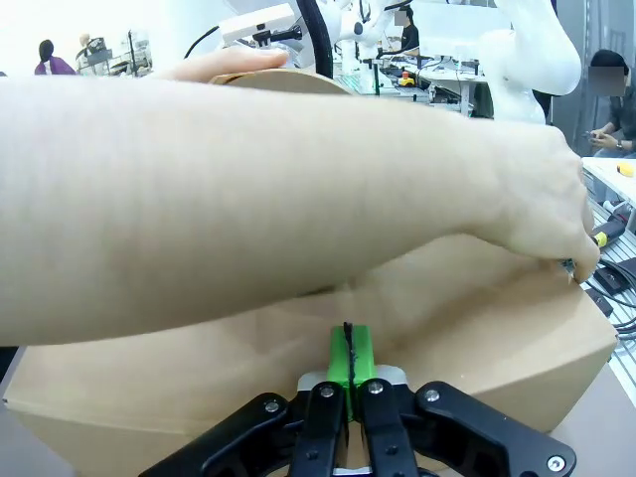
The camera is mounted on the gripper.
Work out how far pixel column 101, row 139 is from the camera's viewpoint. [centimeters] 7.9 centimeters
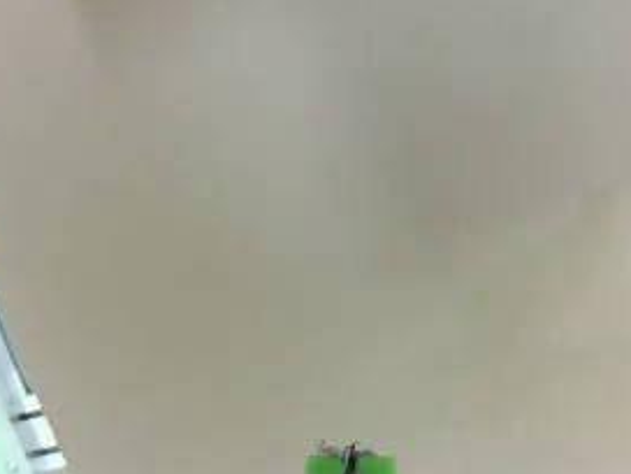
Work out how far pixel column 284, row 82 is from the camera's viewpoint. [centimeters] 34.3 centimeters
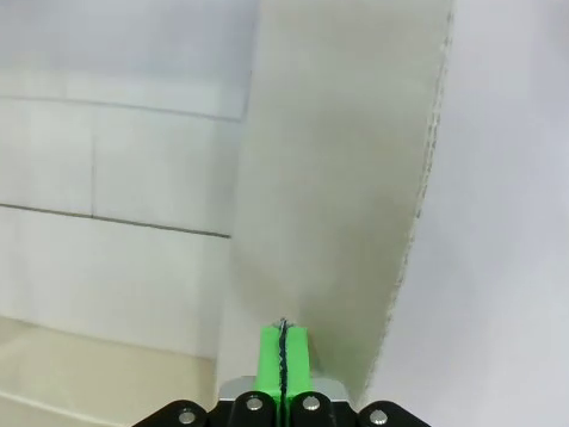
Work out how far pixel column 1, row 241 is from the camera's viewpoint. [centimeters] 33.8 centimeters
